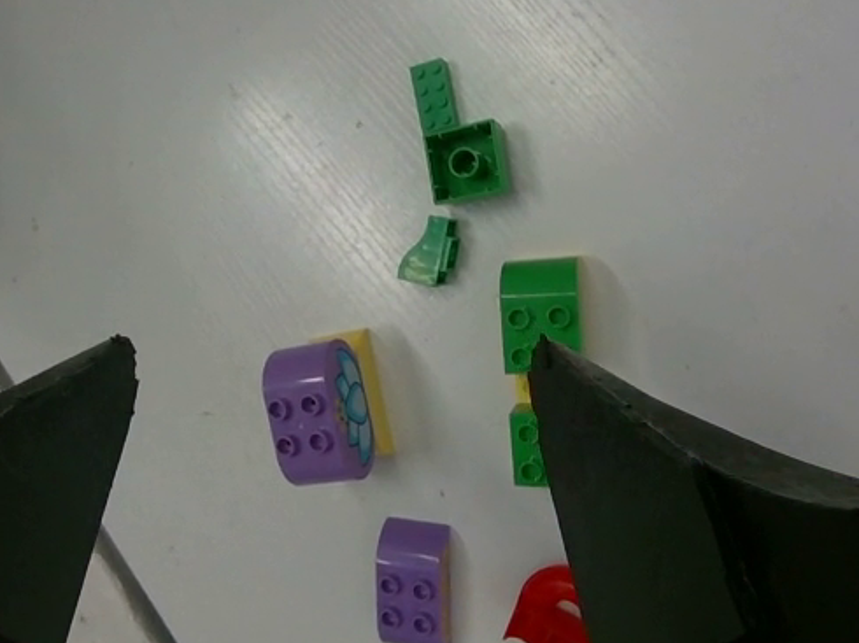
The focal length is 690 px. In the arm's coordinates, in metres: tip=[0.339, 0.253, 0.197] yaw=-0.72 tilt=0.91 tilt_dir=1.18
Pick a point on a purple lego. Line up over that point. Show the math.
Purple lego: at (412, 558)
Spot straight below the gripper: (499, 298)
Offset right in the picture ≈ -0.036 m
Offset up in the picture ≈ -0.122 m
Picture right, in the arm's axes = (cos(yaw), sin(yaw)) = (cos(-0.72), sin(-0.72)) = (0.752, -0.659)
Picture up, in the arm's axes = (-sin(yaw), cos(yaw)) = (0.659, 0.752)
Move = offset right · picture right + offset up · picture up = -0.036 · (0.752, -0.659) + (-0.122) · (0.659, 0.752) = (-0.107, -0.068) m
Target = tip + move = (0.339, 0.253) + (-0.107, -0.068) = (0.232, 0.185) m
Distance to move = √((-0.107)² + (-0.068)²) = 0.127 m
Already lined up (within 0.02 m)? 0.127 ≥ 0.02, so no
